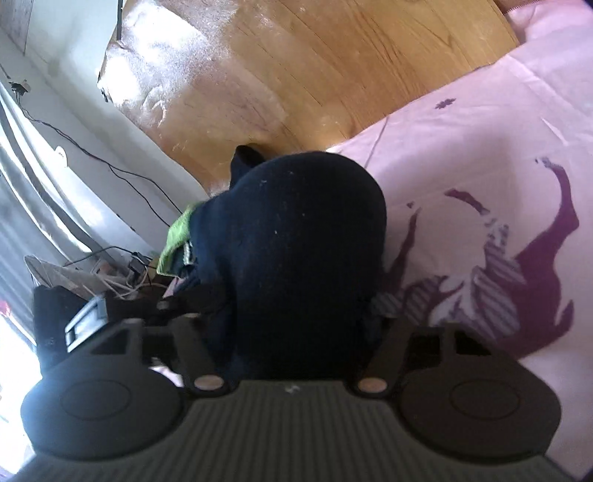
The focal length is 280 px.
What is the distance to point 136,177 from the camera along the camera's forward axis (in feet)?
2.674

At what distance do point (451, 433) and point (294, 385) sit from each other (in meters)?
0.036

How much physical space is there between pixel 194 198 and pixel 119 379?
2.701ft

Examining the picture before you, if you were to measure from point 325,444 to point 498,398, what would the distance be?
4.1 centimetres

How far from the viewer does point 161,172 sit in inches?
30.05

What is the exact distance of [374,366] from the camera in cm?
6.5

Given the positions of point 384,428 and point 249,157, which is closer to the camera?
point 384,428

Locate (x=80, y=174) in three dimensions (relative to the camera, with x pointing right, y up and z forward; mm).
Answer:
(-739, 248, 693)

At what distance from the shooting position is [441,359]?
6.4cm

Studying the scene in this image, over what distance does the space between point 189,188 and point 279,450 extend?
83.6 centimetres

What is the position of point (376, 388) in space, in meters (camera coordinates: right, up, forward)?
(0.018, -0.033, 0.056)

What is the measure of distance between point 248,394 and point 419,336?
56 mm

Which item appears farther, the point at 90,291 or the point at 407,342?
the point at 90,291

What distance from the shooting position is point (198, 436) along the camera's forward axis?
40mm

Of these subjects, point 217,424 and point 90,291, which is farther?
point 90,291

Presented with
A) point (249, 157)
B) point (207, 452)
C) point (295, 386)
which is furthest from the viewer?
point (249, 157)

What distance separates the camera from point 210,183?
0.704 metres

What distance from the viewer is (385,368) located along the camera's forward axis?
64mm

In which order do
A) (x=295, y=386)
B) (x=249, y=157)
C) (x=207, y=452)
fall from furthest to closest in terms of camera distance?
(x=249, y=157), (x=295, y=386), (x=207, y=452)

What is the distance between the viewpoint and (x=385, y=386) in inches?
2.23

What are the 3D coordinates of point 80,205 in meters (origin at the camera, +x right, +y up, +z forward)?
(-0.857, 0.165, 0.829)

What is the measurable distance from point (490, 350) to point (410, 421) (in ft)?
0.141

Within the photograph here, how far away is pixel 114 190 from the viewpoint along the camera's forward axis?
0.768 m
